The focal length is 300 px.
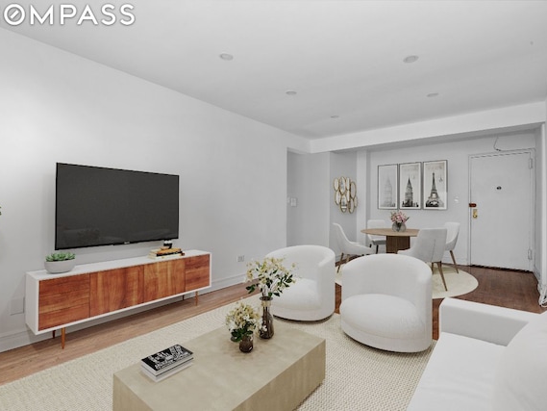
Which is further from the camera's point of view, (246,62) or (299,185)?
(299,185)

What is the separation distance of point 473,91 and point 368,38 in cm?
208

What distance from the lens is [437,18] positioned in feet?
7.70

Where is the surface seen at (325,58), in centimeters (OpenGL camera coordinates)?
(53, 149, -301)

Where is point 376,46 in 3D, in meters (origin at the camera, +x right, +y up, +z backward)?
(0.97, 1.49, -2.77)

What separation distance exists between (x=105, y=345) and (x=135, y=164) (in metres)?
1.90

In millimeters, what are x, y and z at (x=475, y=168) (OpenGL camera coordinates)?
(3890, 703, -5635)

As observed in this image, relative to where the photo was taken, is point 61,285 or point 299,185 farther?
point 299,185

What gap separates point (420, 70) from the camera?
324 cm

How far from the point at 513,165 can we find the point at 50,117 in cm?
686

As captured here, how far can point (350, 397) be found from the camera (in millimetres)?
1915

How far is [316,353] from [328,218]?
14.6 feet

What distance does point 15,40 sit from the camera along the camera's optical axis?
2.71m

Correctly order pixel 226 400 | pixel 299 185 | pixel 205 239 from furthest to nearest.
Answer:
pixel 299 185 → pixel 205 239 → pixel 226 400

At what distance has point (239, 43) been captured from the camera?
278cm

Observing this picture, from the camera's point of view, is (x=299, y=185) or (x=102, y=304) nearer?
(x=102, y=304)

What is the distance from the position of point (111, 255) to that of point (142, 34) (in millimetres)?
2223

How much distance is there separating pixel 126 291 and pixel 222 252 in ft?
5.44

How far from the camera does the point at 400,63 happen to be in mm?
3079

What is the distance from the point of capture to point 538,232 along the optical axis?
15.8ft

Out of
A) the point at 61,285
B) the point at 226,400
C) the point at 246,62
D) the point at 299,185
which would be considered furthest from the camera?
the point at 299,185

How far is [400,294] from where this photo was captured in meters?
2.69

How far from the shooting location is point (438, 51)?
2.83 meters
